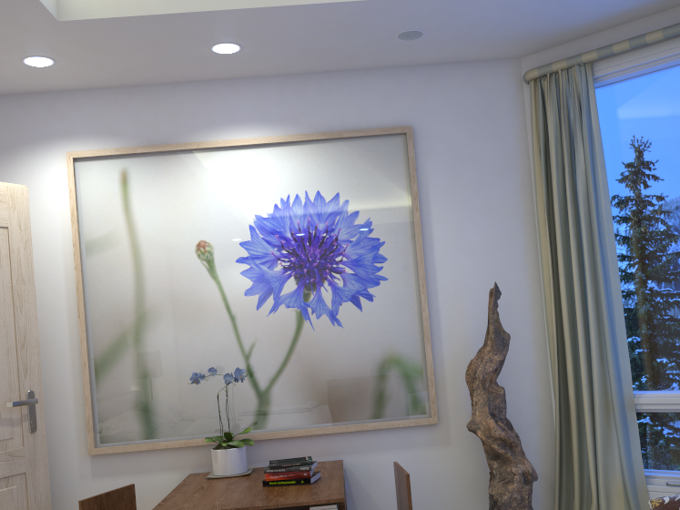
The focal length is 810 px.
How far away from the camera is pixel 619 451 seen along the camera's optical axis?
11.7 ft

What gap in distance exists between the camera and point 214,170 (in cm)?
399

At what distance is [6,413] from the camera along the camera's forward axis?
3.57 meters

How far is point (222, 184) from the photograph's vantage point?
3.98 metres

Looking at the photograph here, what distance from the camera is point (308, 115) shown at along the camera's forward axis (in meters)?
4.03

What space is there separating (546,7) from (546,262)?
117 centimetres

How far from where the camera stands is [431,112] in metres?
4.03

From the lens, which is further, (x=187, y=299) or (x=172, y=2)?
(x=187, y=299)

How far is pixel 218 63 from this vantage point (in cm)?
381

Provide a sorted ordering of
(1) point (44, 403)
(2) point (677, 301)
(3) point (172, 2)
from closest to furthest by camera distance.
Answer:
(3) point (172, 2)
(2) point (677, 301)
(1) point (44, 403)

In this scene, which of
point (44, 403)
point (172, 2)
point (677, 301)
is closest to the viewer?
point (172, 2)

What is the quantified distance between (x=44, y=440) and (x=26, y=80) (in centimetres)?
166

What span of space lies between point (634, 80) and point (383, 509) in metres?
2.34

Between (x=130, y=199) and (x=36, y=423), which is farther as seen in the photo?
(x=130, y=199)

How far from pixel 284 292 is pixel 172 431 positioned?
2.81ft

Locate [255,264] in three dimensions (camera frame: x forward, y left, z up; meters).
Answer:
(3.95, 0.41, -0.05)

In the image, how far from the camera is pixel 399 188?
398 centimetres

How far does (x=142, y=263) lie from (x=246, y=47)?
3.74ft

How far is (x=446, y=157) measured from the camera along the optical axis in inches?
158

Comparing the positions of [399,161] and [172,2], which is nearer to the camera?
[172,2]

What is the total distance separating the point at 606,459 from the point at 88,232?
268 centimetres

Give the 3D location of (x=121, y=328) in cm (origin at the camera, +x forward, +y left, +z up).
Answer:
(392, 105, -36)

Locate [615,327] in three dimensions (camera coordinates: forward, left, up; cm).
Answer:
(365, -127, -33)
